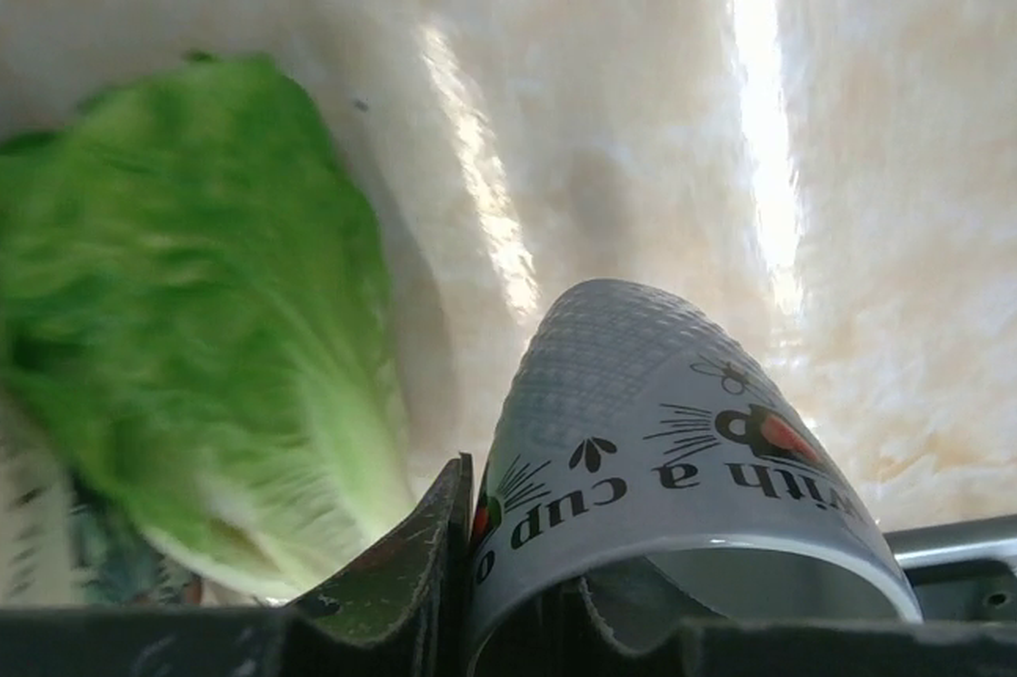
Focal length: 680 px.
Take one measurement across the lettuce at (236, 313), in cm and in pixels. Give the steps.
Actual span ≈ 11.0 cm
Endpoints: (43, 428), (379, 230)
Apparent span = √((379 - 43)² + (428 - 230)²) = 390 px
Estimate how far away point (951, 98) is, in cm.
19.7
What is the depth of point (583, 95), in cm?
20.4
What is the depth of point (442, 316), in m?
0.247
